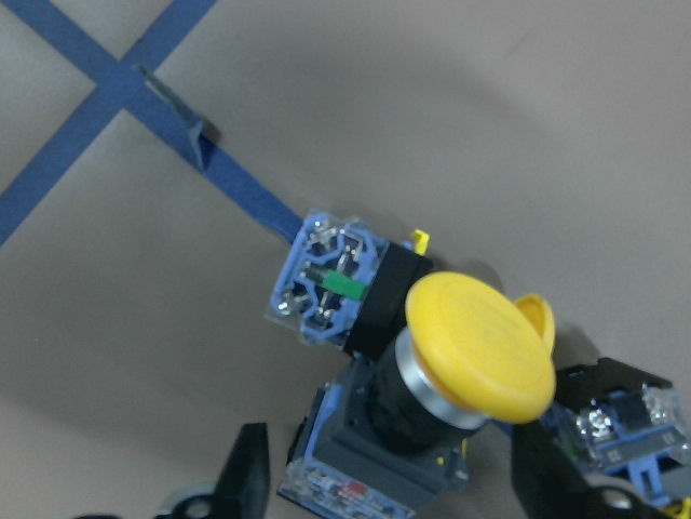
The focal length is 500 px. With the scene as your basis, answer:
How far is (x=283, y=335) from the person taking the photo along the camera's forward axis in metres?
0.17

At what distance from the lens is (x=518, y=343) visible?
0.11 m

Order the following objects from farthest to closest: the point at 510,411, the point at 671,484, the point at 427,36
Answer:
1. the point at 427,36
2. the point at 671,484
3. the point at 510,411

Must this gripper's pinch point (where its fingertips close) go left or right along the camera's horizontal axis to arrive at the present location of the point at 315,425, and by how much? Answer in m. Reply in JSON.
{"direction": "left", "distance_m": 0.022}

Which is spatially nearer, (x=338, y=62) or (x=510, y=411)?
(x=510, y=411)

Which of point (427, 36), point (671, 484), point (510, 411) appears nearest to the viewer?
point (510, 411)

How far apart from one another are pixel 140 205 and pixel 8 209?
0.04 meters

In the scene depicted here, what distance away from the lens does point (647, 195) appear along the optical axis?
175 millimetres

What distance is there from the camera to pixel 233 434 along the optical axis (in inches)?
6.51

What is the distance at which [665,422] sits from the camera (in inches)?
5.51

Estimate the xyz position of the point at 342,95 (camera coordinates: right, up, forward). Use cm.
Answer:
(-0.2, 5.4, 16.3)

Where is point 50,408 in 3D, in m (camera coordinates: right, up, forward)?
(-0.095, -0.047, 0.159)

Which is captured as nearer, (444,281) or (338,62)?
(444,281)

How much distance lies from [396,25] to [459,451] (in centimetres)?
13.2

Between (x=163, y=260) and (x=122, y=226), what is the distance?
16 mm

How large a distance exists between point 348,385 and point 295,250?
1.53 inches

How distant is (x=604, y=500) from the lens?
109mm

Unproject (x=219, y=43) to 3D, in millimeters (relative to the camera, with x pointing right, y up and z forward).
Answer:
(-41, 69, 159)

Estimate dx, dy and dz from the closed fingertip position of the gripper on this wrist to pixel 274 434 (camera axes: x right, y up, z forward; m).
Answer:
(-0.037, 0.000, 0.006)

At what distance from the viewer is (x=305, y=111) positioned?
0.16 meters

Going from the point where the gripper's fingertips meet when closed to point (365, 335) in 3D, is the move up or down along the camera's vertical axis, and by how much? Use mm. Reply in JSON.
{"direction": "up", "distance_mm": 37}

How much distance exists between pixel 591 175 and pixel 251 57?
121 millimetres

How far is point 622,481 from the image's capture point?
0.14 meters

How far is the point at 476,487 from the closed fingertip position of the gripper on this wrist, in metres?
0.04

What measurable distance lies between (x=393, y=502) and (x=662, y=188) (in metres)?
0.14

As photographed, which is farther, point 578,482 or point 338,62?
point 338,62

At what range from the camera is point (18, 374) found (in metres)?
0.16
